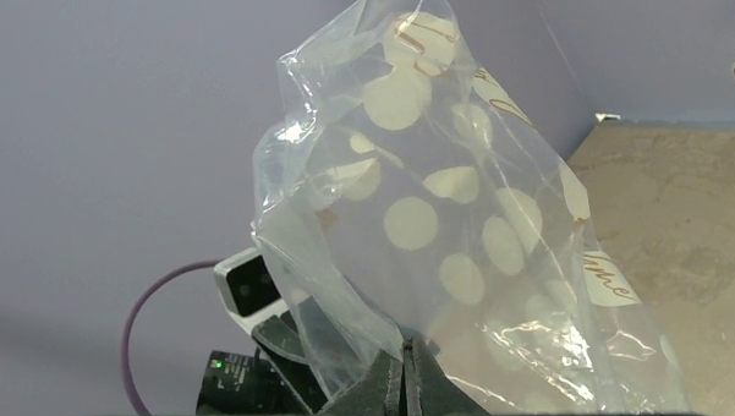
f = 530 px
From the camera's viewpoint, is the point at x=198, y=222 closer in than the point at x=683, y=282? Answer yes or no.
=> No
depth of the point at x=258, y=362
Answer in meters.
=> 0.450 m
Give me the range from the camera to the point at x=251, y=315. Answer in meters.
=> 0.407 m
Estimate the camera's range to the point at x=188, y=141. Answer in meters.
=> 0.726 m
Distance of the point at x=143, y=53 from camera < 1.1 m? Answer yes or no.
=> Yes
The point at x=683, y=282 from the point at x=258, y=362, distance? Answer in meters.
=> 0.538 m
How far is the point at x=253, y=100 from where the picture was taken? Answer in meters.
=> 0.754 m
